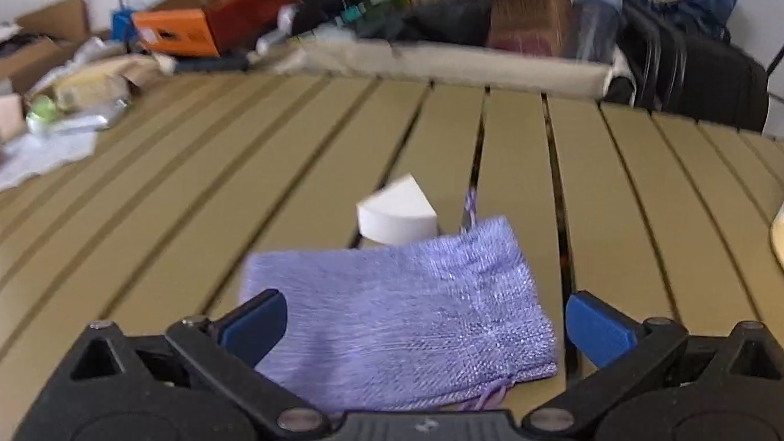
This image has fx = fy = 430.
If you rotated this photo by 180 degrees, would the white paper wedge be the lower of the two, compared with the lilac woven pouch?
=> yes
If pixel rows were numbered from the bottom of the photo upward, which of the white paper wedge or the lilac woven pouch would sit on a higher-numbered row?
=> the white paper wedge
